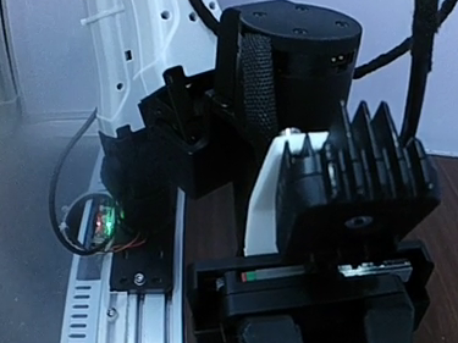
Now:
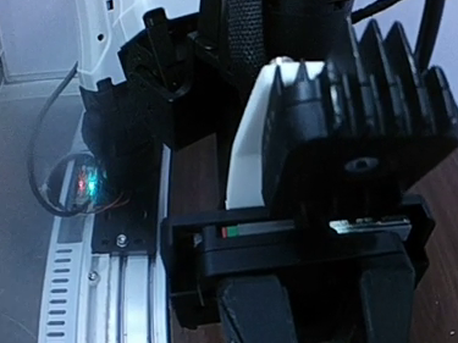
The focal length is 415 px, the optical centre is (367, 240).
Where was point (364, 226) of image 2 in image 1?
[368, 269]
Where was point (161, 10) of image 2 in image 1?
[180, 68]
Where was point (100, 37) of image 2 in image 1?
[119, 86]
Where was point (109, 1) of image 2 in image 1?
[127, 52]
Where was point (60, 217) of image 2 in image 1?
[79, 255]
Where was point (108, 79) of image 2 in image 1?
[127, 127]
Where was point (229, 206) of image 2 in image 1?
[247, 253]
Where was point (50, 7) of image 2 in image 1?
[67, 50]
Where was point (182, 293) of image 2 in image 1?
[205, 331]
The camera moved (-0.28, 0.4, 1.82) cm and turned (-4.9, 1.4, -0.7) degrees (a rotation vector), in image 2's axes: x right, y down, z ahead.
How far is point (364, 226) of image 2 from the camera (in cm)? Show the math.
Match in image 1: (368, 269)
Lens distortion: small
With the camera's turn undone = (368, 269) rotated by (4.9, -1.4, 0.7) degrees = (358, 233)
Shift in y = 233 - 226 = 7 px, too small to triangulate
Estimated depth ≈ 14.9 cm
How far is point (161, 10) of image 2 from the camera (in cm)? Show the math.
Match in image 1: (180, 68)
Lens distortion: too large to triangulate
Estimated depth ≈ 17.3 cm
